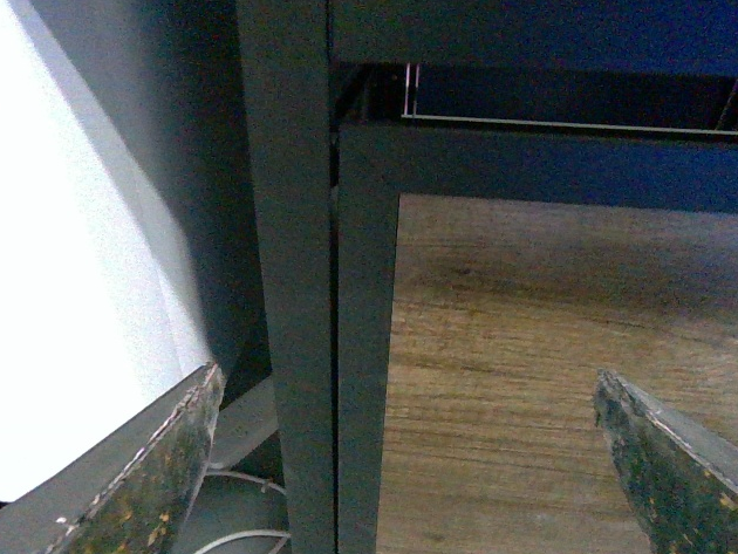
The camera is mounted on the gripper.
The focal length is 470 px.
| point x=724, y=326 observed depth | 23.1 centimeters |
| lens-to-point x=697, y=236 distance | 20.8 centimeters |
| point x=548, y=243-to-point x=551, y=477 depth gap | 8.9 centimeters |
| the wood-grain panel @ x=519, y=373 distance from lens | 26.0 centimeters |
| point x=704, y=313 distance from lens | 22.8 centimeters |
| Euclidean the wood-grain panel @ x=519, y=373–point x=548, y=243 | 8.2 centimeters |
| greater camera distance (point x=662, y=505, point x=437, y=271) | Point x=437, y=271 |
